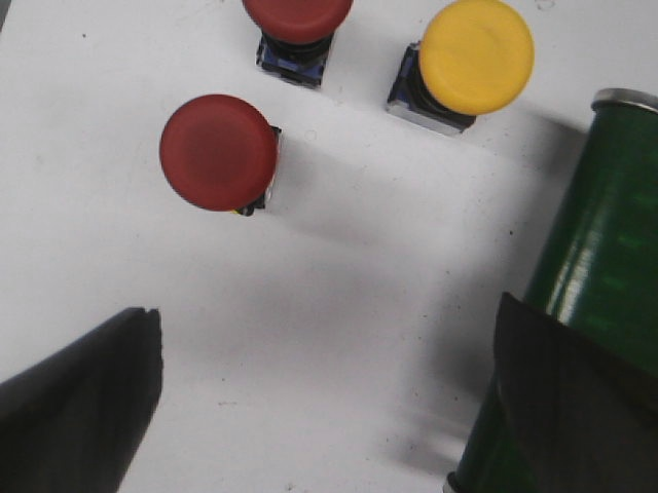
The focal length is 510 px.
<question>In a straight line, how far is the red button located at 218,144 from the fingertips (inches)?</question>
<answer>3.4 inches.</answer>
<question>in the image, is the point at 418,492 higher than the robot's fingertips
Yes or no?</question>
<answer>No.</answer>
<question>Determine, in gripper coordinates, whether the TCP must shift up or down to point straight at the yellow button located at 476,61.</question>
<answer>Up.</answer>
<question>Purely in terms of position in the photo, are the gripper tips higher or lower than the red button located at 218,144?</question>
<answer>Lower.</answer>
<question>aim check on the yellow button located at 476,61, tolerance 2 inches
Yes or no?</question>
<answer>No.</answer>
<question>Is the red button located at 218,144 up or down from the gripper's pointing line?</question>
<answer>Up.</answer>
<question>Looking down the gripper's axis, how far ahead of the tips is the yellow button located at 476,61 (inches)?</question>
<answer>3.1 inches.</answer>
